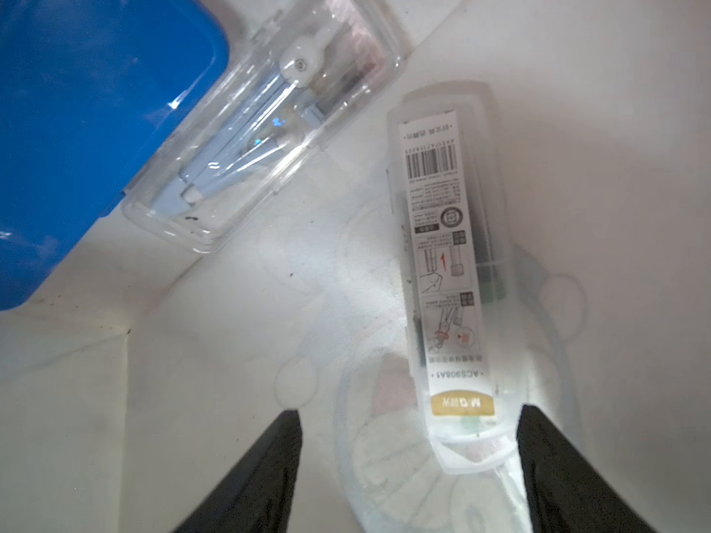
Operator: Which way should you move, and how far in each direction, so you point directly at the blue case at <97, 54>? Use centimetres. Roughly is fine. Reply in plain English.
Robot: The horizontal and vertical correction to target the blue case at <97, 54> is 9cm left and 9cm up.
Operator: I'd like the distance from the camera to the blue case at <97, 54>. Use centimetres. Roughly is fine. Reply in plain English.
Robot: The blue case at <97, 54> is at a depth of 10cm.
